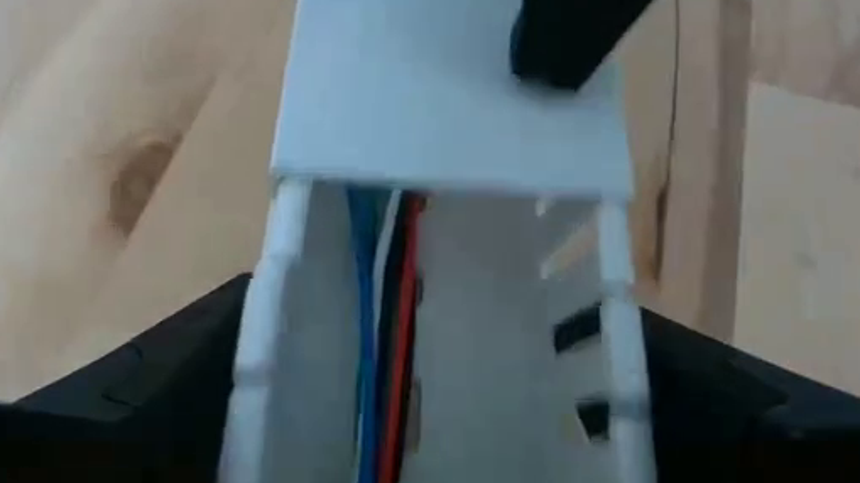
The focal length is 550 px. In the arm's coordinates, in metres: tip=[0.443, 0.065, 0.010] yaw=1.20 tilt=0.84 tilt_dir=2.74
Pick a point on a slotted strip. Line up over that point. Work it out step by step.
Slotted strip: pixel (487, 348)
Spot straight below the gripper: (411, 310)
Error right in the image ≈ 0.016 m
Error up in the image ≈ -0.008 m
Image right, in the arm's axes = (cos(yaw), sin(yaw)) = (cos(1.20), sin(1.20)) = (0.362, 0.932)
Image up, in the arm's axes = (-sin(yaw), cos(yaw)) = (-0.932, 0.362)
Move = error right × image right + error up × image up = 0.016 × (0.362, 0.932) + (-0.008) × (-0.932, 0.362) = (0.013, 0.012) m
New position = tip + move = (0.443, 0.065) + (0.013, 0.012) = (0.456, 0.077) m
Distance to move = √(0.013² + 0.012²) = 0.018 m
Lined up before moving (within 0.02 m)? 0.018 < 0.02, so yes
